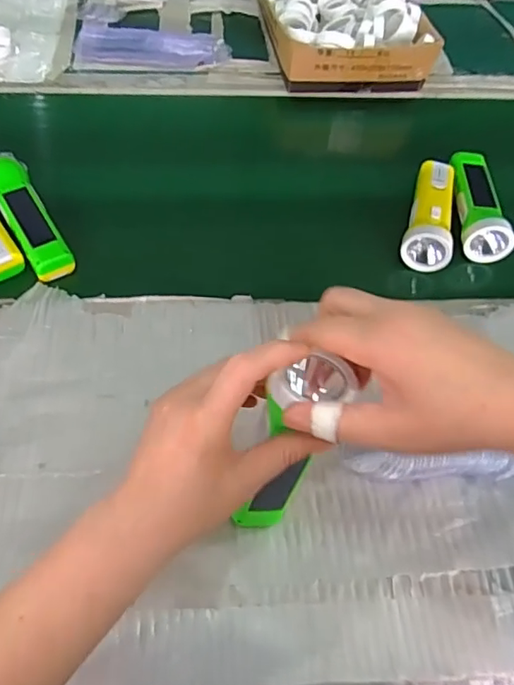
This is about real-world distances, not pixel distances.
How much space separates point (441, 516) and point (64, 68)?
2.329 feet

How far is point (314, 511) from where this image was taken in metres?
0.441

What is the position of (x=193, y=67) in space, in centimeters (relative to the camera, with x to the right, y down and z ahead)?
(-9.0, -38.7, 73.0)

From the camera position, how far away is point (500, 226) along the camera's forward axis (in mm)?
582

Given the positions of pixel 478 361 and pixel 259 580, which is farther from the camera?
pixel 259 580

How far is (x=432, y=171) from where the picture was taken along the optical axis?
62.9 centimetres

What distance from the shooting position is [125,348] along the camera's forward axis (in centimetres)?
50.3

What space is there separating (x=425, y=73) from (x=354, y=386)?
54.7 centimetres

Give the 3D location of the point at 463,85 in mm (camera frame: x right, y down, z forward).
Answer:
(284, -355, 739)

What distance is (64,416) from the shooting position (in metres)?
0.461

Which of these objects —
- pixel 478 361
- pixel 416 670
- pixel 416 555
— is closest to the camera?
pixel 478 361

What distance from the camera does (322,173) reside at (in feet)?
2.641

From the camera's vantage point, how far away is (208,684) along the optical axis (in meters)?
0.370

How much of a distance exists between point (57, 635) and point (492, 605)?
315 millimetres

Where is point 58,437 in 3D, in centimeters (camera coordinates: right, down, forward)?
(-17.0, 8.1, 45.1)

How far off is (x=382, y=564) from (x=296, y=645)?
88 mm

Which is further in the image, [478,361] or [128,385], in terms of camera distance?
[128,385]

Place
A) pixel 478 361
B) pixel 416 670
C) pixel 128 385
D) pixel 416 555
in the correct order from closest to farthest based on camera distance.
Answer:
pixel 478 361, pixel 416 670, pixel 416 555, pixel 128 385

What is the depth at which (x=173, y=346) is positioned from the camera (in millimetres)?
509

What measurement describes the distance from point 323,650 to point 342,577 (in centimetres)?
5.1

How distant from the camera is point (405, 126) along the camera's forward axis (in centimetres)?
78.7

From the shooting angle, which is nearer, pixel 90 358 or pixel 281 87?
pixel 90 358

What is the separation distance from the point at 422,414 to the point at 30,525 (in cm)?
31.4
